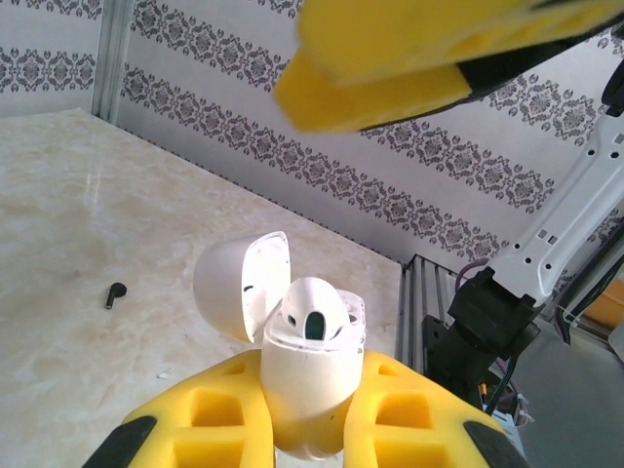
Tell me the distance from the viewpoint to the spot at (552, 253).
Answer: I'd say 38.0 centimetres.
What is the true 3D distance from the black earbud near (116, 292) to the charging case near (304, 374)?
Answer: My estimate is 37.6 centimetres.
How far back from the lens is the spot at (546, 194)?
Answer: It's roughly 67.5 centimetres from the lens.
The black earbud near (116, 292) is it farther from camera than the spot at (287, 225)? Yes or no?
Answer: no
